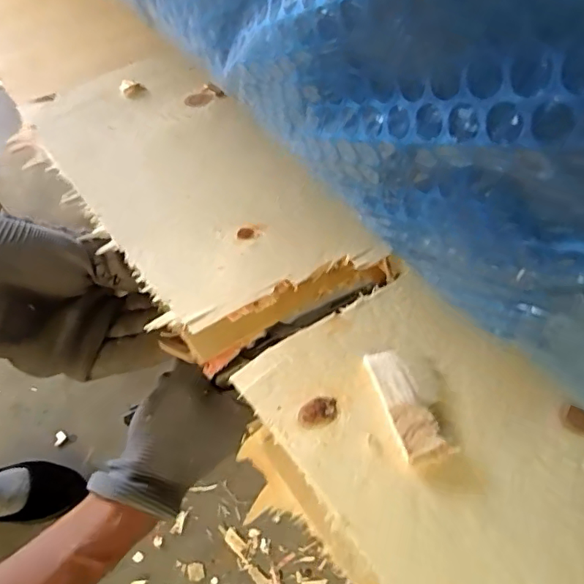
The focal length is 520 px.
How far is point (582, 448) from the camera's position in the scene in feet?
0.648

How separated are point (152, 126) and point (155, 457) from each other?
0.204 m

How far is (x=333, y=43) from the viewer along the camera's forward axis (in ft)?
0.477

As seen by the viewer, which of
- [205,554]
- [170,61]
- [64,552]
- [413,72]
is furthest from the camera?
[205,554]

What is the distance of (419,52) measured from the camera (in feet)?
0.405

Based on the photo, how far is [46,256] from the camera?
10.14 inches

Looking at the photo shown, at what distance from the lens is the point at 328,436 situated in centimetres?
20.3

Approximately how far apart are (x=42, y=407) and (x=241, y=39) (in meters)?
0.893

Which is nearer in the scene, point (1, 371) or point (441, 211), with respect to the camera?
point (441, 211)

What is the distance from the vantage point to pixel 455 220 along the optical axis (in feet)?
0.485

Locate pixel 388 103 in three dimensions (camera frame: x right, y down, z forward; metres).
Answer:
(0.026, -0.052, 0.144)

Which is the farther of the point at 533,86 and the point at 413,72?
the point at 413,72

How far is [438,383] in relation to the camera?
215 mm

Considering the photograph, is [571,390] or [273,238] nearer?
[571,390]

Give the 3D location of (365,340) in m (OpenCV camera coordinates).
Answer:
(0.032, 0.021, 0.230)

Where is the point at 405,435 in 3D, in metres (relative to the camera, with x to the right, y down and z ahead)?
(0.043, 0.054, 0.196)

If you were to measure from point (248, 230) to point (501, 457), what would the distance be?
0.160m

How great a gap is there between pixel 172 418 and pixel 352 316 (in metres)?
0.122

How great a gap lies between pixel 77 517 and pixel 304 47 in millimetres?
263

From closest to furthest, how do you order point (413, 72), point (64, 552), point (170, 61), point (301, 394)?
point (413, 72) → point (301, 394) → point (64, 552) → point (170, 61)

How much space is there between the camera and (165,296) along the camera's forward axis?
0.824 feet

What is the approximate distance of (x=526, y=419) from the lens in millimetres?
206

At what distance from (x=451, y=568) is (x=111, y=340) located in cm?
19.5
